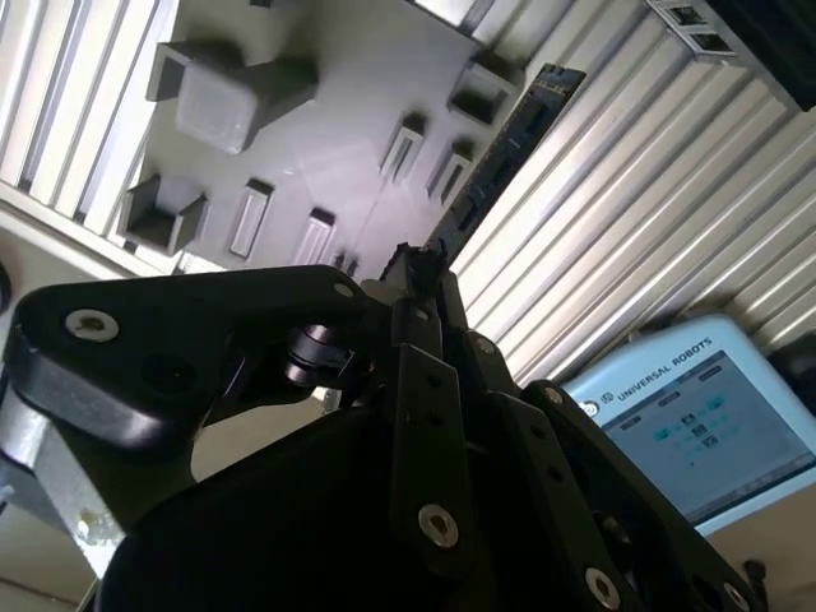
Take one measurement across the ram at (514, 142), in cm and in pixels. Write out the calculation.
Real size ≈ 6.1 cm
Opposite edges: (439, 249), (567, 67)
Apparent size = √((567 - 439)² + (249 - 67)²) = 223 px
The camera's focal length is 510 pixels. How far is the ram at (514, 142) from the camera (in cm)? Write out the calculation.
Depth = focal length · real size / apparent size = 510 · 6.1 / 223 = 14.0 cm
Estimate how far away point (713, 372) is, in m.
0.383
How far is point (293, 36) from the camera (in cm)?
30.3
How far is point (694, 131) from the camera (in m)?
0.325
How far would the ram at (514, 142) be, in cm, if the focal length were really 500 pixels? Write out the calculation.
Depth = focal length · real size / apparent size = 500 · 6.1 / 223 = 13.7 cm
